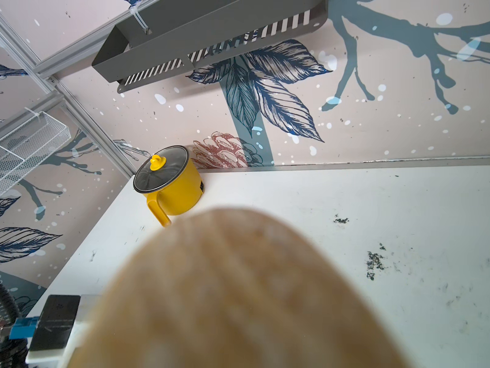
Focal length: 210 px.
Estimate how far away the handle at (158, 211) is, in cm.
54.8
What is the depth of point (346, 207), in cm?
44.4
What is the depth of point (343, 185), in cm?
48.1
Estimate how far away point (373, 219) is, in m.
0.409
